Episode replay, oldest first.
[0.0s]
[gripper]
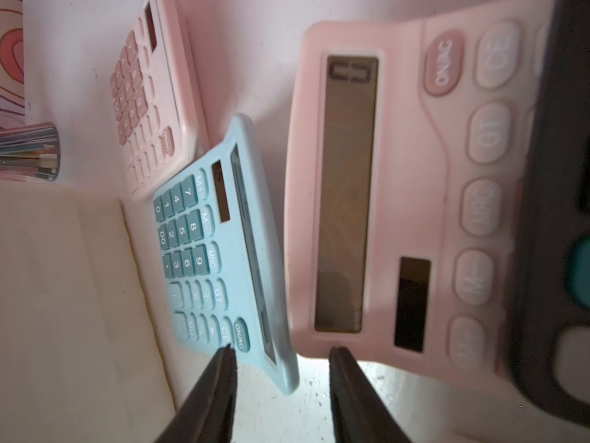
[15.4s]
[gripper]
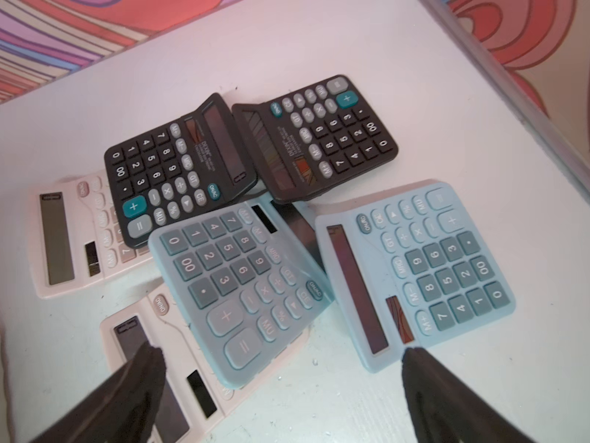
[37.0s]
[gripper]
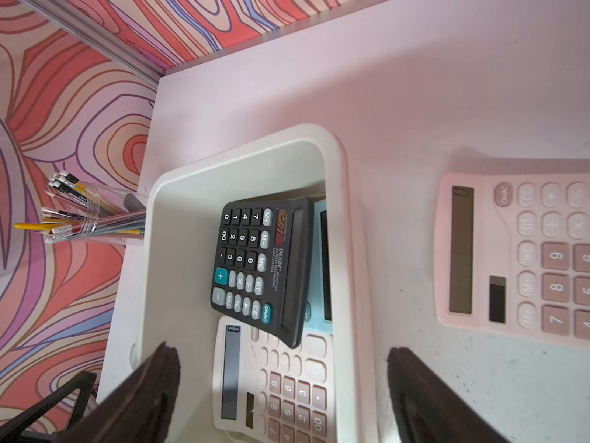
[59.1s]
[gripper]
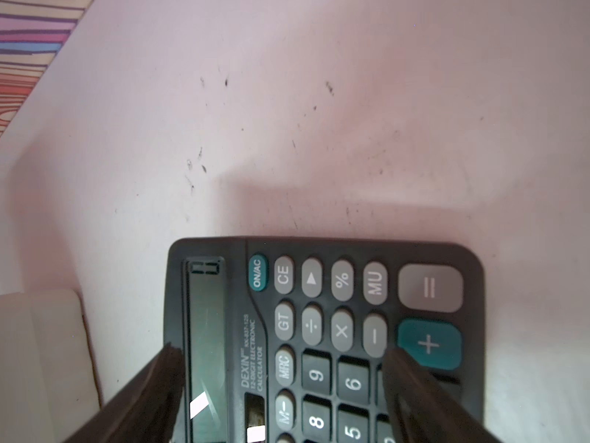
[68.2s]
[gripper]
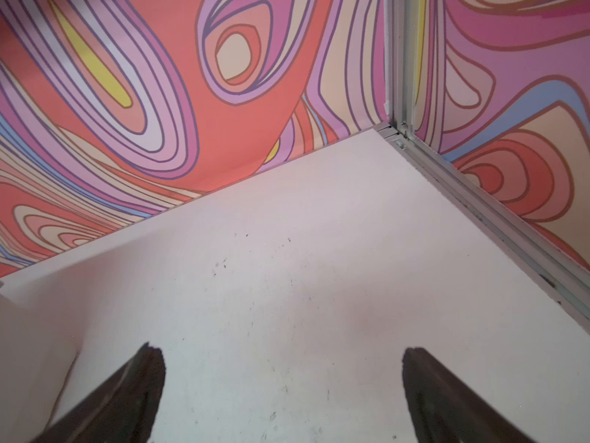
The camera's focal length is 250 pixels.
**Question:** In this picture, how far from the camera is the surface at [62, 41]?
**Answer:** 0.348 m

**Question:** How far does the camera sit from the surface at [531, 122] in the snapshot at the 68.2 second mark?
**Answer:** 0.270 m

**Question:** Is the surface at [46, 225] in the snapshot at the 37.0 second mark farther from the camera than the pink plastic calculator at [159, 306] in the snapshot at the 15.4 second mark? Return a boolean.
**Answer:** true

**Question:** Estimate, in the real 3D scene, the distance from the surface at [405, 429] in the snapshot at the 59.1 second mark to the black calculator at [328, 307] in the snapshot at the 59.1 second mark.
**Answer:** 0.045 m

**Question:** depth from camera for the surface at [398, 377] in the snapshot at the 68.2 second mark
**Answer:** 0.208 m

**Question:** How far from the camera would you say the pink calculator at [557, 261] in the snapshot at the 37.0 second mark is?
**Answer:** 0.193 m

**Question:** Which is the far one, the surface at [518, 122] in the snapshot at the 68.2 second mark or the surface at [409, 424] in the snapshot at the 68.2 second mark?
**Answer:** the surface at [518, 122] in the snapshot at the 68.2 second mark

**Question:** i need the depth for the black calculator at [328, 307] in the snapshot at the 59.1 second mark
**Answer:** 0.110 m

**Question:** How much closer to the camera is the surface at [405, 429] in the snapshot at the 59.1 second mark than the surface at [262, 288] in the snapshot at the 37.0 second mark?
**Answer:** 0.161 m

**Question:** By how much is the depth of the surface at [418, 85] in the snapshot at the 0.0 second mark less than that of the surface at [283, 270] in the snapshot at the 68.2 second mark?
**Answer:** 0.231 m

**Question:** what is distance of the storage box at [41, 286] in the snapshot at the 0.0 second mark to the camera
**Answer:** 0.181 m

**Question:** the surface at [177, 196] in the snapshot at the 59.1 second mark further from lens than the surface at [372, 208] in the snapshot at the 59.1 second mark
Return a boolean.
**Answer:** true

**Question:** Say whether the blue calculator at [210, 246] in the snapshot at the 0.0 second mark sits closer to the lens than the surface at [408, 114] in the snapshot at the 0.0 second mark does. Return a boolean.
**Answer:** false

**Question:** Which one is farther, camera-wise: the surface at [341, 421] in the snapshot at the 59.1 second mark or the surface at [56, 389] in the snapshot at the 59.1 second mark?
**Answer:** the surface at [56, 389] in the snapshot at the 59.1 second mark

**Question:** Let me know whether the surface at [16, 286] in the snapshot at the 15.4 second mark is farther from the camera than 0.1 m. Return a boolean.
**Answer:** true

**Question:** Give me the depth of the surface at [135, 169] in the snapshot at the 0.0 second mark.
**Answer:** 0.205 m

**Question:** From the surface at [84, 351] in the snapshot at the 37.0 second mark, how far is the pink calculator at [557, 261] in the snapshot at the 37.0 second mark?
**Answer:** 0.799 m

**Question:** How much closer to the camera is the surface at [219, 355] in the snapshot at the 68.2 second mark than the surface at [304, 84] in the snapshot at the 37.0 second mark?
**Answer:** 0.100 m

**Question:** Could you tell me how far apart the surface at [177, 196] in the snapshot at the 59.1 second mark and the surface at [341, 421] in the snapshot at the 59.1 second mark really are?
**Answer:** 0.167 m

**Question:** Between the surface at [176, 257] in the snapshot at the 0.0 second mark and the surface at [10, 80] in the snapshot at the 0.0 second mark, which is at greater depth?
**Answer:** the surface at [10, 80] in the snapshot at the 0.0 second mark

